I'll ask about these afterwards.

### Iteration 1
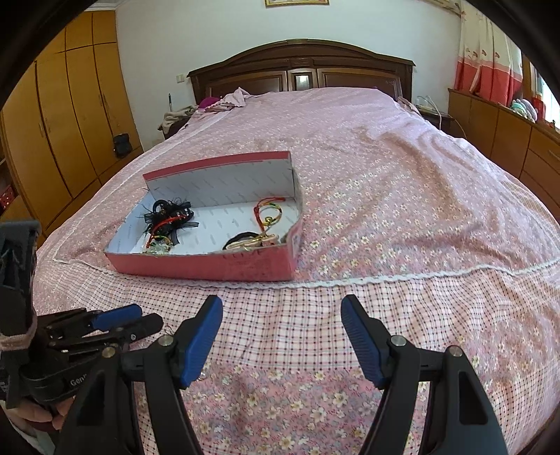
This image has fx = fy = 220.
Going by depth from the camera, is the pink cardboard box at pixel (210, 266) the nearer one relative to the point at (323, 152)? Yes
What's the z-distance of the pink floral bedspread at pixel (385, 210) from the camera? 280 mm

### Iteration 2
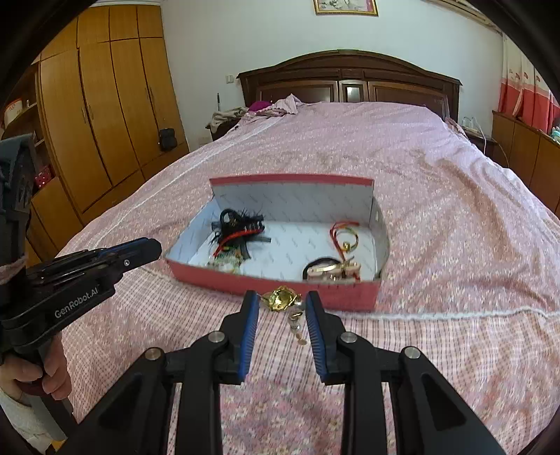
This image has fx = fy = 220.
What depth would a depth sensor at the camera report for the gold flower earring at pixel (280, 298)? 125 mm
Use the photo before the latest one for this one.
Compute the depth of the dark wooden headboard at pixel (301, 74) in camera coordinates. 1394 mm

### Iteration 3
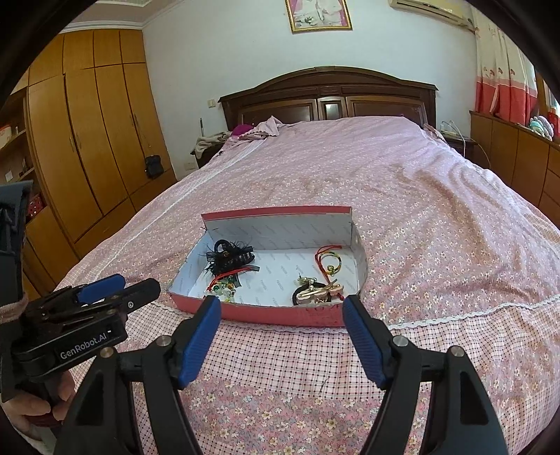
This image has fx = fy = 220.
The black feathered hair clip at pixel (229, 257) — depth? 344 mm
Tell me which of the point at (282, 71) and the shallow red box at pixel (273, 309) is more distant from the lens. The point at (282, 71)
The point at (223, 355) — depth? 237 mm
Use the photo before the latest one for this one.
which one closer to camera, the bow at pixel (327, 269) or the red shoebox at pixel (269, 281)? The red shoebox
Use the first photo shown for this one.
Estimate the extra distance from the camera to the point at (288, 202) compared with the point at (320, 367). 181 mm
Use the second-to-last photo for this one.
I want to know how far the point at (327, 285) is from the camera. 197 mm
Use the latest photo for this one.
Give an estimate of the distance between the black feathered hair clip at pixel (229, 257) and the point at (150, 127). 2419 mm
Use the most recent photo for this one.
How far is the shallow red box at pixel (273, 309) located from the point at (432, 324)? 205 mm
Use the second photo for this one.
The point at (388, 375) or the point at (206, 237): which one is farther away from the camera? The point at (206, 237)
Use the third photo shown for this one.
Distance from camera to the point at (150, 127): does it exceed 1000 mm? Yes
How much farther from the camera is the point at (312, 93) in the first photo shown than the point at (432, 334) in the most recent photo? 1043 mm
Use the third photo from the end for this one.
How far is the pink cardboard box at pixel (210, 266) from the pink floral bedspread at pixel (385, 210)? 243 mm
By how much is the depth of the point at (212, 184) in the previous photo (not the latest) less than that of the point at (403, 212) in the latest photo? 67 mm
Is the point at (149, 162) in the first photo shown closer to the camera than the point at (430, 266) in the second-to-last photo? No
